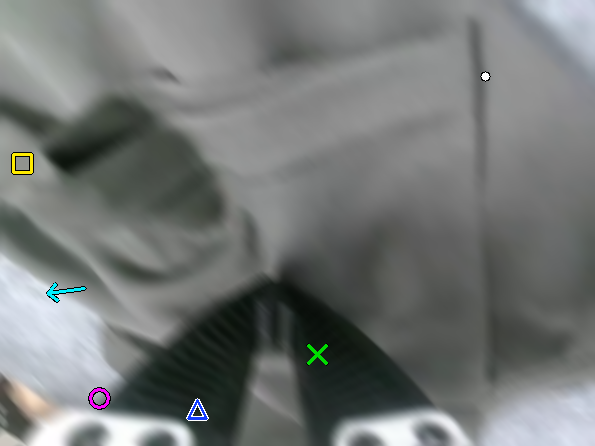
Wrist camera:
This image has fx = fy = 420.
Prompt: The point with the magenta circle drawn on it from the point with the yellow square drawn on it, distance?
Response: Approx. 129 mm

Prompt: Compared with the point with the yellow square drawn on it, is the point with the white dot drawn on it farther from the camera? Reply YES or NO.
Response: NO

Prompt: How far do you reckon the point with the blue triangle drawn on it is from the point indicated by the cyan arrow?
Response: Approx. 119 mm

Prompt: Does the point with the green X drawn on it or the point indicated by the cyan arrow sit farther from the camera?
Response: The point indicated by the cyan arrow

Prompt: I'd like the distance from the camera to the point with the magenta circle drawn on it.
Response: Approx. 201 mm

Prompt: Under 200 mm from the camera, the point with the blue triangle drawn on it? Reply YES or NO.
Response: YES

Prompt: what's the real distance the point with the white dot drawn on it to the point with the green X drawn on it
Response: Approx. 75 mm

